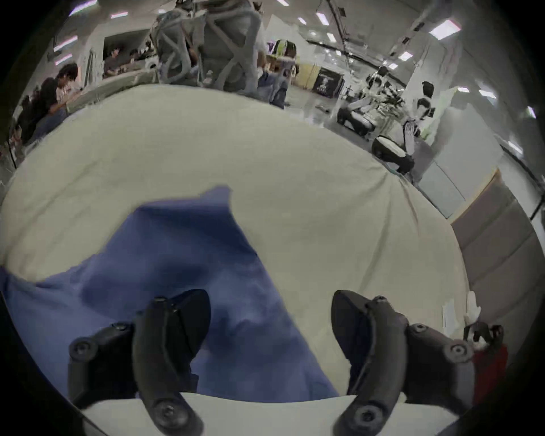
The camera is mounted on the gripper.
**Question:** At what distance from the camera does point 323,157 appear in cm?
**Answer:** 32.7

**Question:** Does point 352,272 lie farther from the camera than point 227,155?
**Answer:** No.

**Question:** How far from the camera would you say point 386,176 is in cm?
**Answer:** 39.6

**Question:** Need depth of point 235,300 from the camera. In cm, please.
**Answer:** 12.1

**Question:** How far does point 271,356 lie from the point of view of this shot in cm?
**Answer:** 9.7

